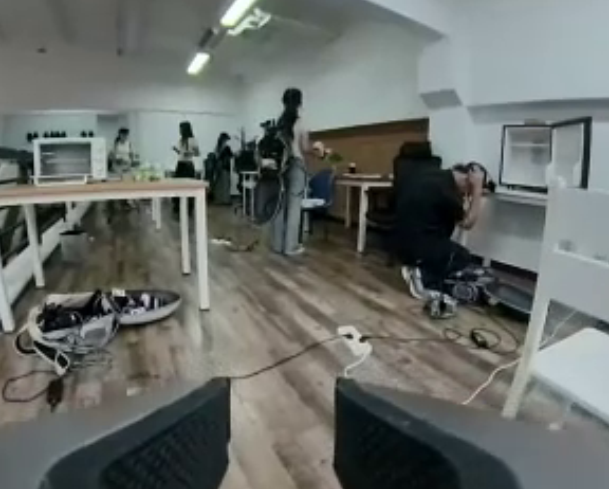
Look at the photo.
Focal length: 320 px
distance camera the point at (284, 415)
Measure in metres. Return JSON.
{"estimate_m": 1.04}

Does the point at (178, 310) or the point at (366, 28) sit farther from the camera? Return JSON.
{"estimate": "point at (366, 28)"}

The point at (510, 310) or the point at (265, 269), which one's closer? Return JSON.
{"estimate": "point at (510, 310)"}

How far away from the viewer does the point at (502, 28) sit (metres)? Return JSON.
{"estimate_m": 2.12}

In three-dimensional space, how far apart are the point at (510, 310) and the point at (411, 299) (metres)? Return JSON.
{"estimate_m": 0.66}

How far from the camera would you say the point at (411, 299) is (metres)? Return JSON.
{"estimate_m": 2.08}

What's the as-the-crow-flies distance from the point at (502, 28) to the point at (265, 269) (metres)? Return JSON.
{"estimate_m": 2.83}

